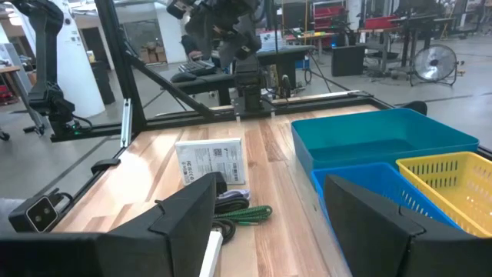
**Question:** If the robot shifts sideways to the camera's right, does it go toward or away from the blue tray at (x=374, y=176)?
**Answer:** toward

**Question:** Using clock directions with 12 straight ahead, is the blue tray at (x=374, y=176) nearer 3 o'clock or 9 o'clock for someone behind the camera facing the same way?
**Answer:** 3 o'clock

